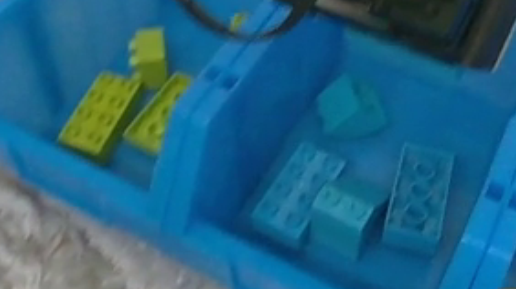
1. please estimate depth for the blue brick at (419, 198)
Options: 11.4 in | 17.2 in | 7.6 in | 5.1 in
17.2 in
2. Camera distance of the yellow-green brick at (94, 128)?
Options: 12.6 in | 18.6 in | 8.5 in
18.6 in
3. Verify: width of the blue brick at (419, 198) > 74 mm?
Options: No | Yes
No
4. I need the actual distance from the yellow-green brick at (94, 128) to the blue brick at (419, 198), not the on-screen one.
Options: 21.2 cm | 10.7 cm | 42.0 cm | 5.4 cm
21.2 cm
